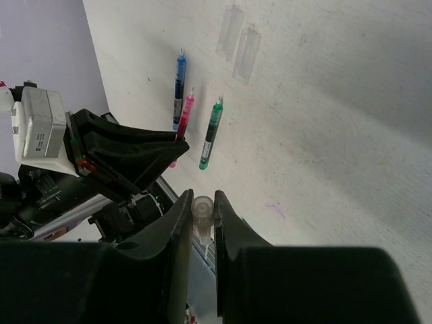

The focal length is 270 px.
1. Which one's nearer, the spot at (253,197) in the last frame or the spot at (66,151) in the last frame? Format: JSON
{"result": "spot at (66,151) in the last frame"}
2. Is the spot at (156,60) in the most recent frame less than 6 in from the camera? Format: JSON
{"result": false}
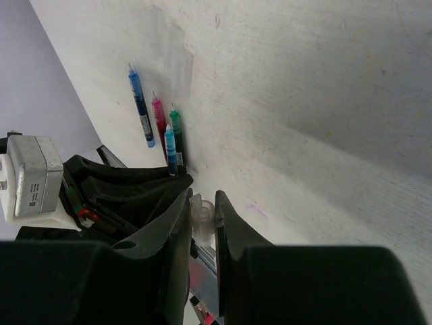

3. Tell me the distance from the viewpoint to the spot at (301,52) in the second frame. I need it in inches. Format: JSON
{"result_in": 5.1}
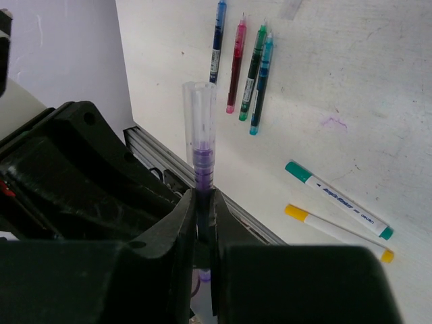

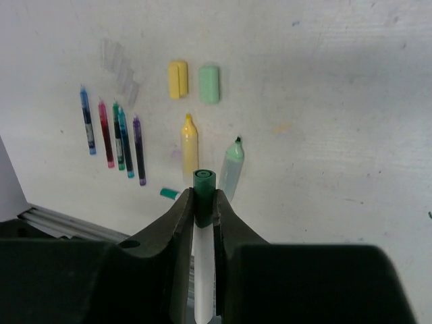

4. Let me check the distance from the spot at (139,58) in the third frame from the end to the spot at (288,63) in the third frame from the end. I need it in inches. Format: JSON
{"result_in": 7.0}
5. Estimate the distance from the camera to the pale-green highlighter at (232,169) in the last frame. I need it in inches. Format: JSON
{"result_in": 13.3}
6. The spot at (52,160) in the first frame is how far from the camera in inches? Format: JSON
{"result_in": 8.4}
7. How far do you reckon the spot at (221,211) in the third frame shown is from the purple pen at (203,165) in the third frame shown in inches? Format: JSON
{"result_in": 1.2}
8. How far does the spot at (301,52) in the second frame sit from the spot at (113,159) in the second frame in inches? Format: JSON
{"result_in": 26.4}
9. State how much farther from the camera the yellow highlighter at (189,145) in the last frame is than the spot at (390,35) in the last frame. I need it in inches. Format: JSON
{"result_in": 5.1}
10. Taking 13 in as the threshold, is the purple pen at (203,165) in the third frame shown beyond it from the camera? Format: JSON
{"result": false}
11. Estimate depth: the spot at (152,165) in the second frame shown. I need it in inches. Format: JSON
{"result_in": 17.1}
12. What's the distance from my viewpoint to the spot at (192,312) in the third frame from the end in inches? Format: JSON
{"result_in": 40.5}
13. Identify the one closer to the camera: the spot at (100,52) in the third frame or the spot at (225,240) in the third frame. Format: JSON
{"result": "spot at (225,240) in the third frame"}
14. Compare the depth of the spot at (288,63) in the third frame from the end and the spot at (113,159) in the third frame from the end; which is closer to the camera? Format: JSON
{"result": "spot at (288,63) in the third frame from the end"}
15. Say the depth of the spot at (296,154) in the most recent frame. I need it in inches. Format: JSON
{"result_in": 12.0}
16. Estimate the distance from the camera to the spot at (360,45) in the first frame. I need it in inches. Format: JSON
{"result_in": 5.8}
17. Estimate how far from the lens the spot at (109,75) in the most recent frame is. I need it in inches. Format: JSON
{"result_in": 15.5}
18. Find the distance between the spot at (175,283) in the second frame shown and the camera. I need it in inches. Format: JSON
{"result_in": 3.1}
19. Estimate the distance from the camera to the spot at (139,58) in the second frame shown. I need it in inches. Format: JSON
{"result_in": 10.4}
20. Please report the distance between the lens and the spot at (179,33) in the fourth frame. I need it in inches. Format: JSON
{"result_in": 12.4}
